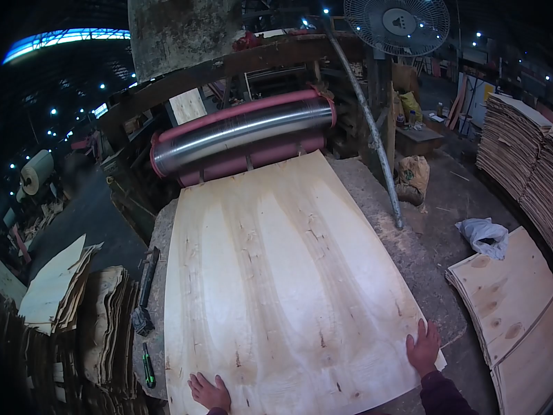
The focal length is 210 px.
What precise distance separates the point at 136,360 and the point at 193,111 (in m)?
4.84

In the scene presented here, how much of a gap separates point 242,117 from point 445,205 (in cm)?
230.0

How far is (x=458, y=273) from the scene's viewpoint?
1.09 metres

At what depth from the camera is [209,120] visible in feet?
3.86

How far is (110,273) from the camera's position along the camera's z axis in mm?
1086

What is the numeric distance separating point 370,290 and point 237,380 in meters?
0.51

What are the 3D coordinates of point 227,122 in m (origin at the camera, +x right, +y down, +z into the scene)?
(-0.289, -0.487, 1.132)

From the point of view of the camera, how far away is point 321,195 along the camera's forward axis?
3.184 ft

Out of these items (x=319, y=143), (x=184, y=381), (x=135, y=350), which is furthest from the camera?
(x=319, y=143)

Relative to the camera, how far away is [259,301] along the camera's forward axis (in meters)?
0.66

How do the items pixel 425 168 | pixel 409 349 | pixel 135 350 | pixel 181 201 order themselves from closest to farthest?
pixel 409 349 < pixel 135 350 < pixel 181 201 < pixel 425 168

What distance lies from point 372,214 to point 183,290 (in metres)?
0.85

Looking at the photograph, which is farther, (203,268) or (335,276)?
(203,268)

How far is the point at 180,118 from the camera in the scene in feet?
13.36

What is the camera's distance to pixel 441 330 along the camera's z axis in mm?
426

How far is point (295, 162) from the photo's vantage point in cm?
120.6

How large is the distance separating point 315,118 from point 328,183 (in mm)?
445

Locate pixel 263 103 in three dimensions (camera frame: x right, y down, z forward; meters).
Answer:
(-0.090, -0.631, 1.183)

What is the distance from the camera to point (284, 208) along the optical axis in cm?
96.0

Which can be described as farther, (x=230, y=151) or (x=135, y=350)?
(x=230, y=151)

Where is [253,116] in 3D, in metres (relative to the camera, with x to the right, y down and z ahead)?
(-0.138, -0.525, 1.140)

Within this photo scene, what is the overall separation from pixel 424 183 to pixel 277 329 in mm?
1860

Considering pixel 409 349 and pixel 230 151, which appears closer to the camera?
pixel 409 349
